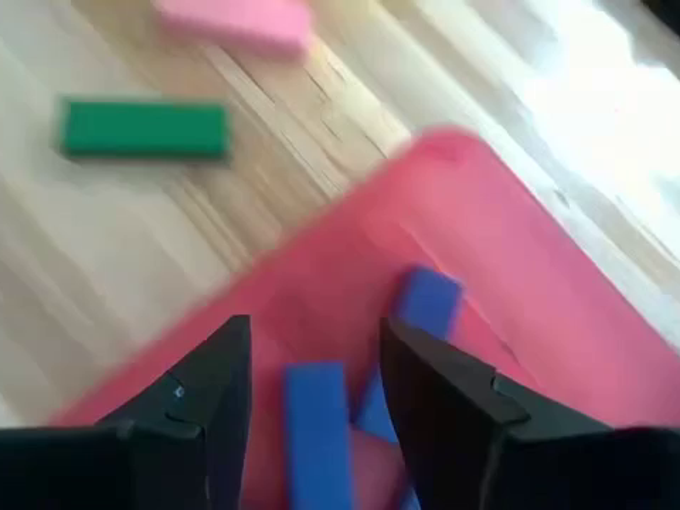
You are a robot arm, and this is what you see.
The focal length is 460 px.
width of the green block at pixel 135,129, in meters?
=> 0.024 m.
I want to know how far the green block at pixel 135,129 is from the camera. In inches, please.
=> 7.9 in.
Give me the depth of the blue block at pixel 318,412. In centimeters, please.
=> 18.1 cm.
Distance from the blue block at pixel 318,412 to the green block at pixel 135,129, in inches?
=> 5.6 in.
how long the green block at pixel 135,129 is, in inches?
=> 2.8 in.
